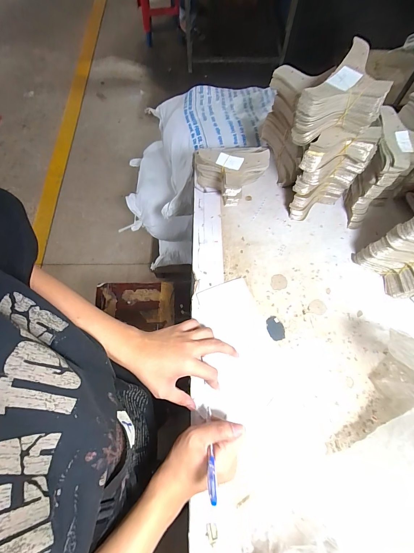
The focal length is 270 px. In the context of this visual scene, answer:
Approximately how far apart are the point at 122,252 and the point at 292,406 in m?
1.30

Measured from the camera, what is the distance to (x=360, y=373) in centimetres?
44.5

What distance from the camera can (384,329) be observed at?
472 millimetres

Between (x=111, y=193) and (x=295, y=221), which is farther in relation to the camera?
(x=111, y=193)

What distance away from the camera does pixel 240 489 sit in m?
0.39

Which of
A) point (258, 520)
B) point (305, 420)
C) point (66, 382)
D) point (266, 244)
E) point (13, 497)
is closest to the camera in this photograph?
point (13, 497)

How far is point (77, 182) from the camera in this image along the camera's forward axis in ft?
5.41

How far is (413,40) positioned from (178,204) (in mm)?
1251

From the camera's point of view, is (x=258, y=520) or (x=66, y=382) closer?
(x=66, y=382)

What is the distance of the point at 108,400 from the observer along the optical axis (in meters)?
0.32

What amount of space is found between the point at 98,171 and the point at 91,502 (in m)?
1.75

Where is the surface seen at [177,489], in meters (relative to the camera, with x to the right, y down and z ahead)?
(-0.035, 0.252, 0.321)

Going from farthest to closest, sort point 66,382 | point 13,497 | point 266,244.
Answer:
point 266,244 > point 66,382 > point 13,497

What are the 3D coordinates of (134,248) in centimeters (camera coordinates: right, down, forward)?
(-40.9, -15.7, 153.4)

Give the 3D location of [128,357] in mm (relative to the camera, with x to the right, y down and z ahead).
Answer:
(-110, 114, 380)

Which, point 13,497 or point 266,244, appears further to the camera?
point 266,244

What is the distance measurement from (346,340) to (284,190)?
32.9 cm

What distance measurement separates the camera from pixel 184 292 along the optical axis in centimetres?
81.4

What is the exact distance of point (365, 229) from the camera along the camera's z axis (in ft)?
1.85

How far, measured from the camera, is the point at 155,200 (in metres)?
1.05

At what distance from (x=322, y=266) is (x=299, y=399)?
24.4 centimetres

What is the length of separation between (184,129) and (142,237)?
810 millimetres

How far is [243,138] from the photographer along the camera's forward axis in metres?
0.82
